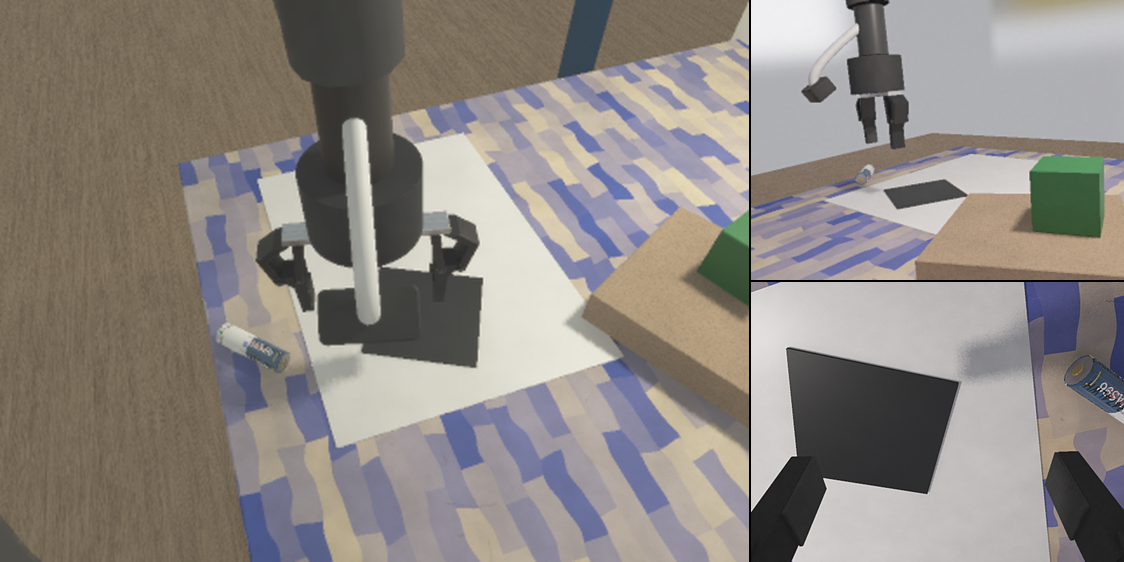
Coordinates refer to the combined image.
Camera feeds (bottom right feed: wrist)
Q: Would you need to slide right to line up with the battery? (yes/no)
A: yes
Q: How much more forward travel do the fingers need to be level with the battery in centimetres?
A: 5.4
